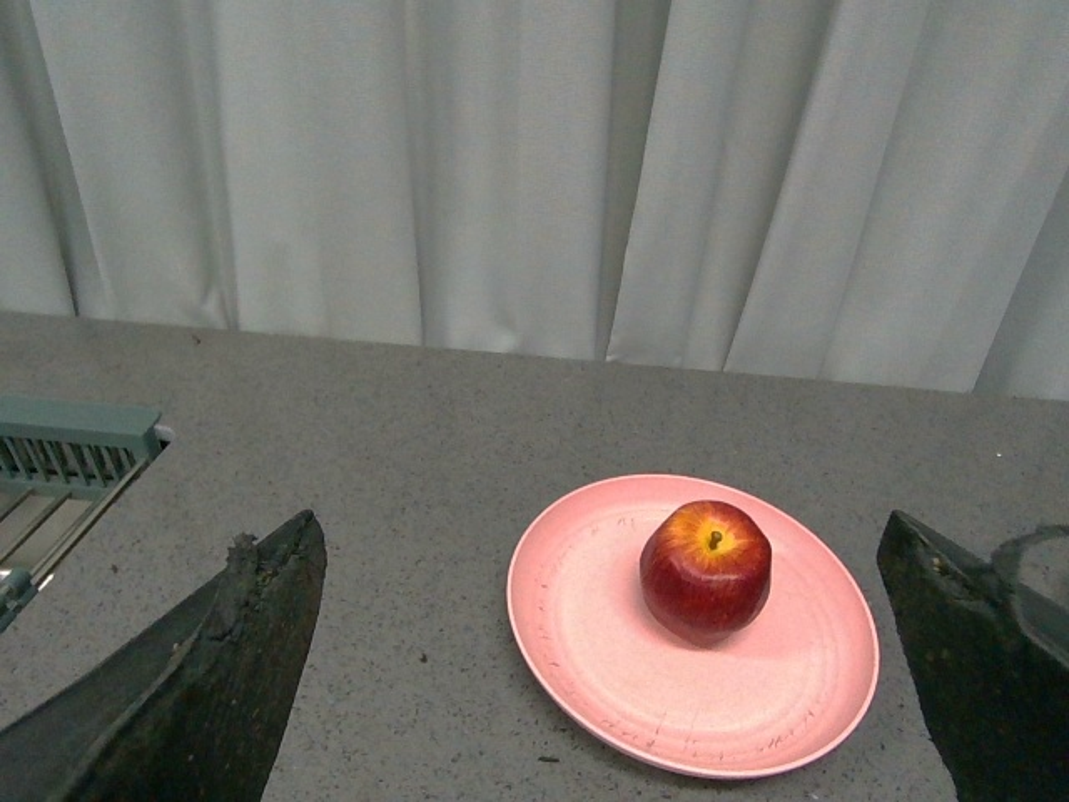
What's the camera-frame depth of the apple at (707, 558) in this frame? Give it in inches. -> 15.1 inches
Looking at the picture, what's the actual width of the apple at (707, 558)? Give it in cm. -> 8.3 centimeters
